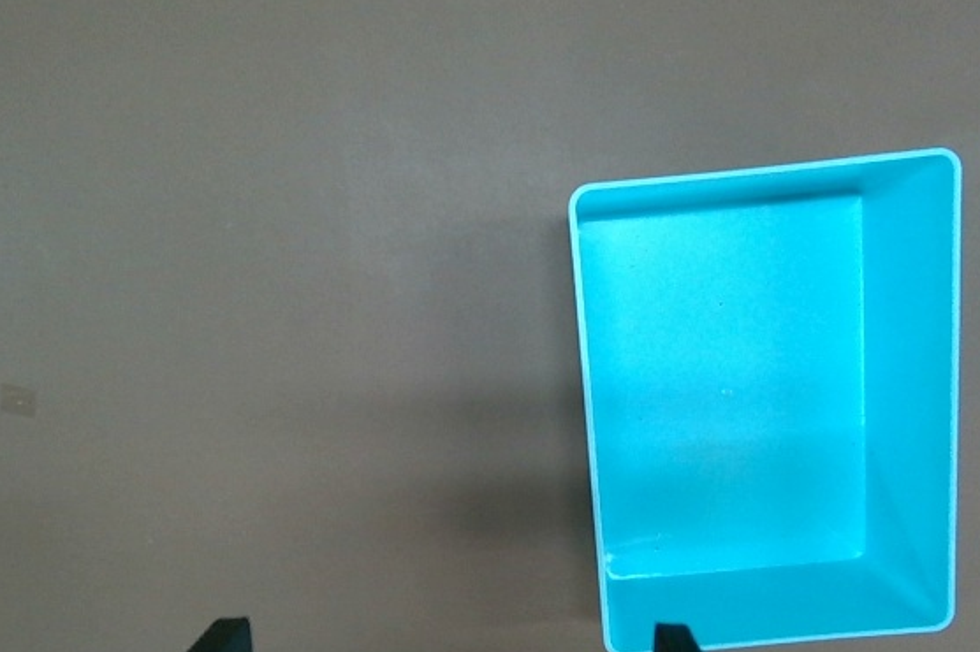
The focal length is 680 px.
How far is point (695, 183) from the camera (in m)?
0.43
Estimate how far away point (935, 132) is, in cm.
50.3
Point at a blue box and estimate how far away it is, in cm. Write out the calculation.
Location: (908, 410)
Opposite edges: (587, 420), (957, 389)
Apparent size = sqrt((957 - 587)**2 + (420 - 389)**2) = 371 px
Actual size ~ 25.1 cm
Distance from the camera = focal length * actual size / apparent size = 680 * 25.1 / 371 = 46.0 cm
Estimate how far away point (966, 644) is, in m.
0.57
